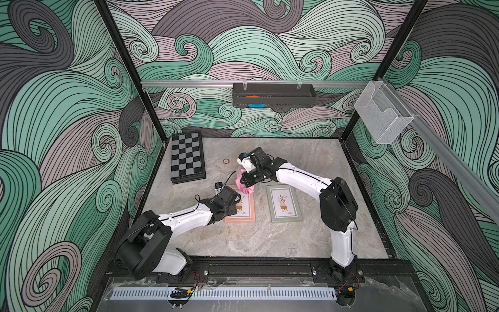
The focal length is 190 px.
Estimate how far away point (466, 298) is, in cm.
58.4
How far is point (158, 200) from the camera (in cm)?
95.9
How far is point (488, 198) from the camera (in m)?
0.505
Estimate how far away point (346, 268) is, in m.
0.628
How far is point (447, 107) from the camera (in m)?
0.639
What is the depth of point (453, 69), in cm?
61.6
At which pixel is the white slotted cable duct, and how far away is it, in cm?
(159, 293), 71.1 cm
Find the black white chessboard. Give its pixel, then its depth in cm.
(187, 161), 106.7 cm
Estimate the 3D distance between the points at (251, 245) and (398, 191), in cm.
69.2
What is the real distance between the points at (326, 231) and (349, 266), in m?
0.230
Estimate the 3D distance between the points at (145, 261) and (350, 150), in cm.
123.8
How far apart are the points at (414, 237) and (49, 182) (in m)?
1.288
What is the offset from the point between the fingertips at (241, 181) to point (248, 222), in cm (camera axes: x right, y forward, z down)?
3.2, -2.0, 19.0
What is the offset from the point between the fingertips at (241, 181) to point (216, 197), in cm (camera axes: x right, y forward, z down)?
-8.9, -19.8, 3.3
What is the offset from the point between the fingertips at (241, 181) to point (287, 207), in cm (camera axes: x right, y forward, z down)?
22.1, 1.7, 12.9
